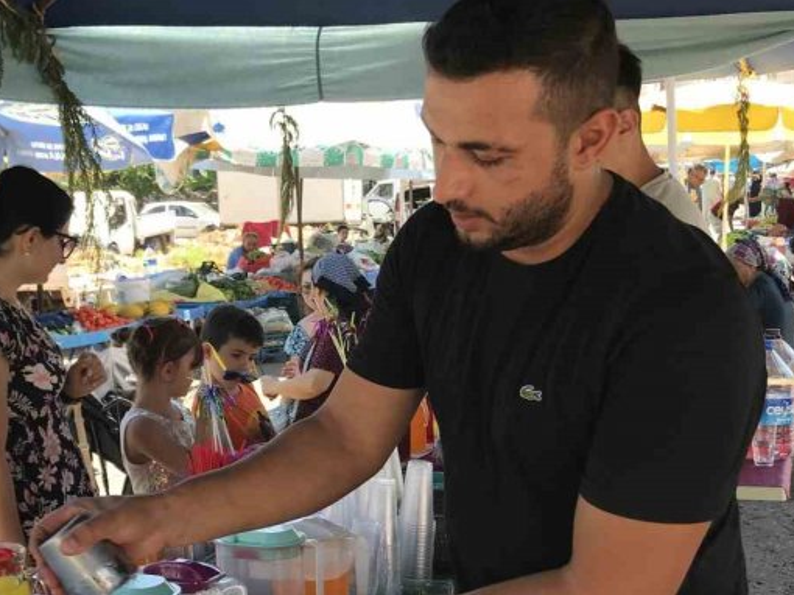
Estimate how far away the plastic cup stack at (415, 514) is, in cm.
260.4
